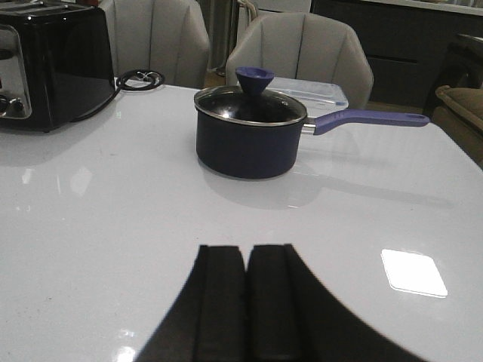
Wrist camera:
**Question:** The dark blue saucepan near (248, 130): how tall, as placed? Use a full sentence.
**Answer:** The dark blue saucepan near (248, 130) rises 13.7 cm from the table.

